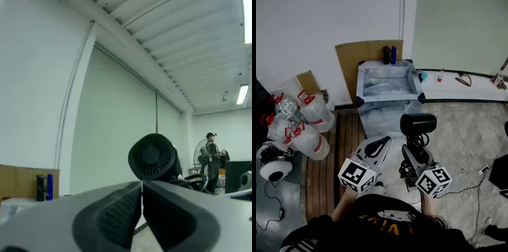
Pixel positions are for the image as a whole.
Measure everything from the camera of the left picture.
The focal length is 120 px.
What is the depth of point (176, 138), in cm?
331.6
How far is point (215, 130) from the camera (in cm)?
393.5
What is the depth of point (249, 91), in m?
2.791
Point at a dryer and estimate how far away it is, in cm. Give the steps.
Pixel: (154, 157)
Edges: (132, 171), (170, 143)
Span in pixels = √((170 - 132)² + (171 - 143)²) = 47 px
True span ≈ 6.8 cm
Distance from the camera = focal length × true span / span in pixels = 120 × 6.8 / 47 = 17.4 cm
